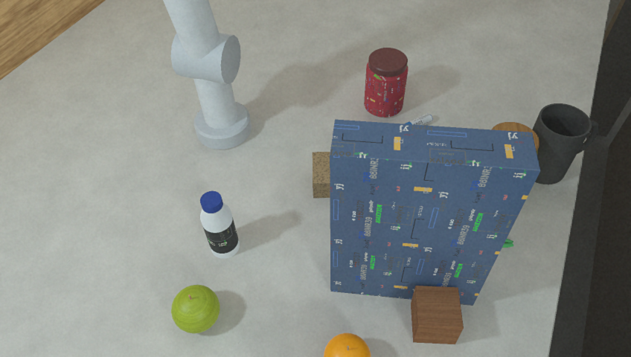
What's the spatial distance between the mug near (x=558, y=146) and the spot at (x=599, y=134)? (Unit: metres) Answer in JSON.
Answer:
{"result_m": 1.669}
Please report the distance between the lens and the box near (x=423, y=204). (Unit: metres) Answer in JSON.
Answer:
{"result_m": 0.544}
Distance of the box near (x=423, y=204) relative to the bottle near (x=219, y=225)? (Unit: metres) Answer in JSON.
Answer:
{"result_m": 0.304}
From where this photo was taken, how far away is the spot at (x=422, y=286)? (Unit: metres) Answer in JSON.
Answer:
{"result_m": 0.670}
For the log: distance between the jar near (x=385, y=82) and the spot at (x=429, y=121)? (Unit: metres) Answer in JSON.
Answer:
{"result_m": 0.122}
